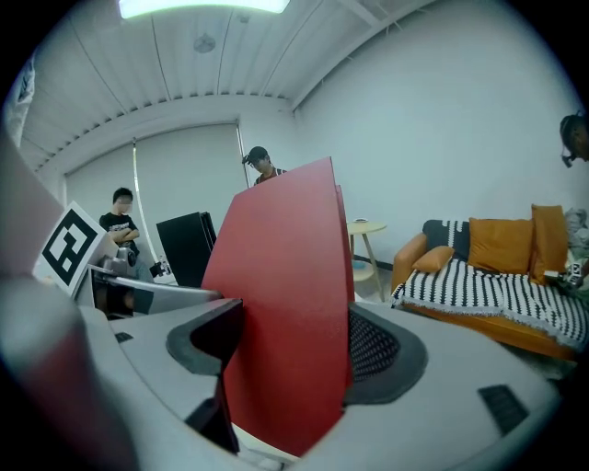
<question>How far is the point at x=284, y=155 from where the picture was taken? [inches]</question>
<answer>It's about 84.3 in away.</answer>
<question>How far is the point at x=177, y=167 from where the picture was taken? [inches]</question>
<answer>It's about 61.9 in away.</answer>
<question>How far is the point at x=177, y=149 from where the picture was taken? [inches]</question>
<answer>It's about 59.6 in away.</answer>
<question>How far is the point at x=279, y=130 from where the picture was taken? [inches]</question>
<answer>It's about 79.8 in away.</answer>
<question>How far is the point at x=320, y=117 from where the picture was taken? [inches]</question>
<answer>It's about 67.2 in away.</answer>
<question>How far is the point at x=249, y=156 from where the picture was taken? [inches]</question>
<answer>It's about 45.5 in away.</answer>
